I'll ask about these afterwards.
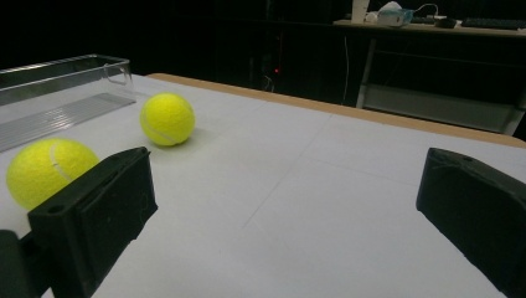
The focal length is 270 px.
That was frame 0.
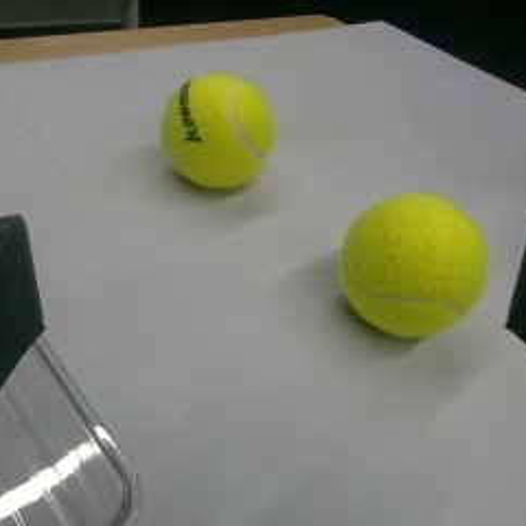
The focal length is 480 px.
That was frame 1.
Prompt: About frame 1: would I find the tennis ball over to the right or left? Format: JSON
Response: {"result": "right"}

